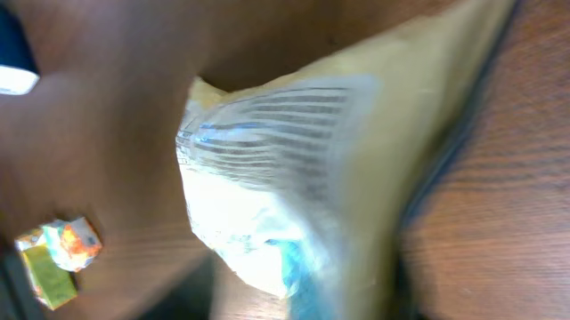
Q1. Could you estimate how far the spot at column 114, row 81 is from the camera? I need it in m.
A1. 0.307

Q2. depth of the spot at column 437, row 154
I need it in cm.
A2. 15.0

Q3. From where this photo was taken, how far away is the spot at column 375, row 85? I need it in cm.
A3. 14.7

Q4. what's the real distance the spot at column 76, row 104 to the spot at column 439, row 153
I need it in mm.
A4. 414

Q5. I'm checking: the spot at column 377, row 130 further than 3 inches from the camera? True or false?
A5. True.

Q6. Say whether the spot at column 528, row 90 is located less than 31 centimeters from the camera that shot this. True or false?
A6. True.

